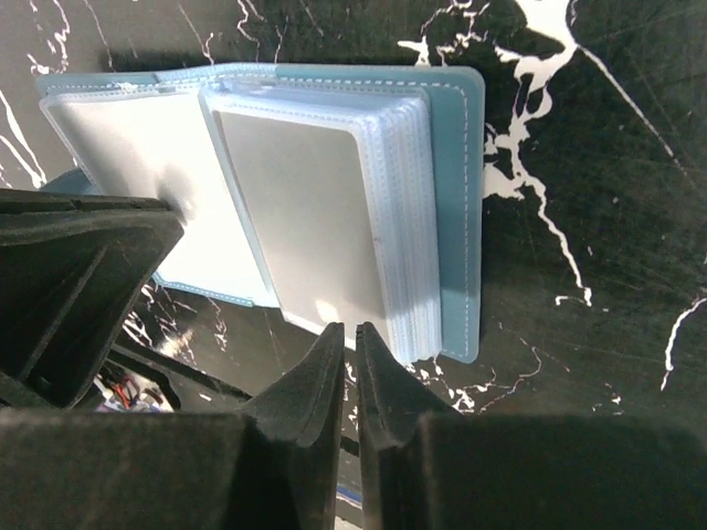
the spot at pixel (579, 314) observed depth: 14.4 centimetres
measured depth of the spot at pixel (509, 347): 16.7 centimetres
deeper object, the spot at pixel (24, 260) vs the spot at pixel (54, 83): the spot at pixel (54, 83)
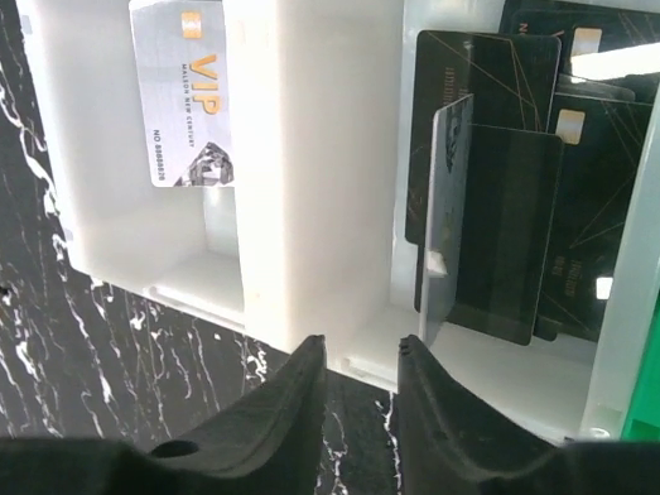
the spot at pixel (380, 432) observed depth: 29.7 centimetres
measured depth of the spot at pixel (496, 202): 20.8 centimetres
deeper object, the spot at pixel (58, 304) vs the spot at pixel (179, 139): the spot at pixel (58, 304)
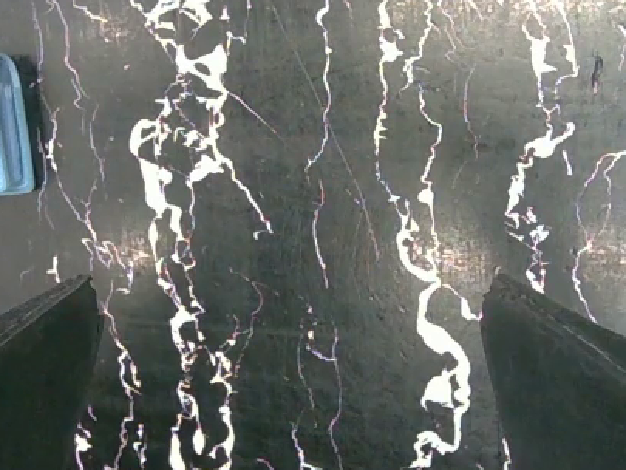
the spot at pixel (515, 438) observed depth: 12.9 centimetres
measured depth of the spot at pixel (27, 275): 38.8 centimetres
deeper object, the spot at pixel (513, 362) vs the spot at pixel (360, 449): the spot at pixel (360, 449)
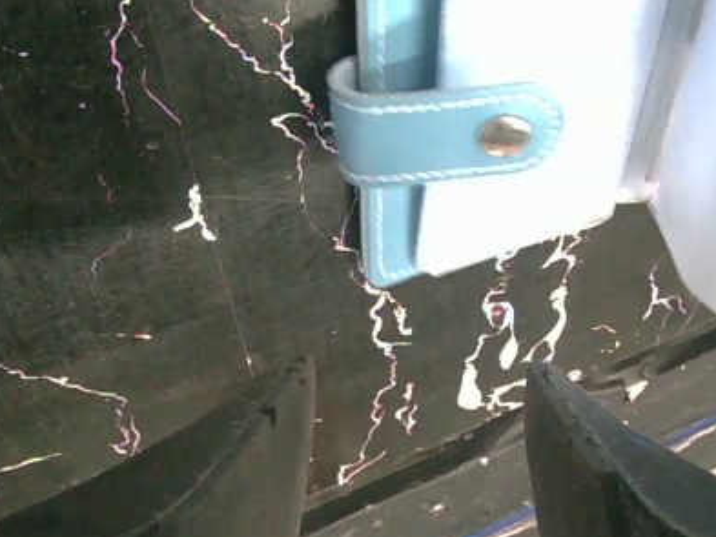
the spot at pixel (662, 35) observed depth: 17.5 centimetres
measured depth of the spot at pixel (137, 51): 14.6 centimetres
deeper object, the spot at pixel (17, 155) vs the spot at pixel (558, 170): the spot at pixel (558, 170)
